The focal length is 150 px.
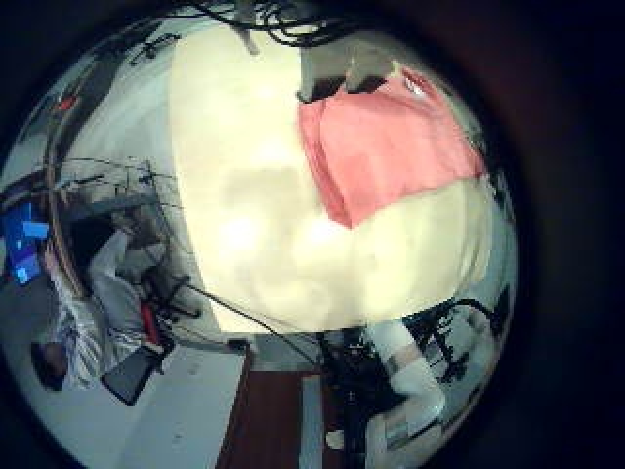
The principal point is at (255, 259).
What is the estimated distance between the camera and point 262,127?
0.508 feet

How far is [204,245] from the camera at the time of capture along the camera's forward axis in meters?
0.239

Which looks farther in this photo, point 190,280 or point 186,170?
point 190,280

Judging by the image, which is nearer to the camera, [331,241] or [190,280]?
[331,241]

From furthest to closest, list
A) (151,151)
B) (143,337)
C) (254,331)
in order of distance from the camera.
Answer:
1. (151,151)
2. (143,337)
3. (254,331)

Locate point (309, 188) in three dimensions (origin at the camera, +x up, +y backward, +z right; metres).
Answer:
(0.098, -0.181, 0.074)

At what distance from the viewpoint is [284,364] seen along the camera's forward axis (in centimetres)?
138.1

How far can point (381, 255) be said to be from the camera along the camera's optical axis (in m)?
0.198

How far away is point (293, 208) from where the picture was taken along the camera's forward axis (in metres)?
0.195

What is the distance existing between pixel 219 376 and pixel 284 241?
5.460ft

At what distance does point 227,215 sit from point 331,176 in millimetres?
153

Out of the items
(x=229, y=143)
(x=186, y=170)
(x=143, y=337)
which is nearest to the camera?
(x=229, y=143)

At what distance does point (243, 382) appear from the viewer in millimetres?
1201

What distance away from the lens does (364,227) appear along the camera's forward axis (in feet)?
0.615

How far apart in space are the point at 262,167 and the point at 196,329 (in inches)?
71.16

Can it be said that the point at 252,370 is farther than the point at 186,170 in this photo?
Yes

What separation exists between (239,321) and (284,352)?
439 mm

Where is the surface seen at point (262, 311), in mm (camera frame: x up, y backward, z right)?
(-102, -278, 14)

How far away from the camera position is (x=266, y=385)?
3.854 feet

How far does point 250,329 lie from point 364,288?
24.5 centimetres

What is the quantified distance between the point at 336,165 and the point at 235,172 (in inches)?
5.34

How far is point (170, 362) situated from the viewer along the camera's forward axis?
1.386 meters

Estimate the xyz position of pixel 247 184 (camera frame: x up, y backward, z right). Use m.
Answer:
(0.107, -0.191, -0.012)
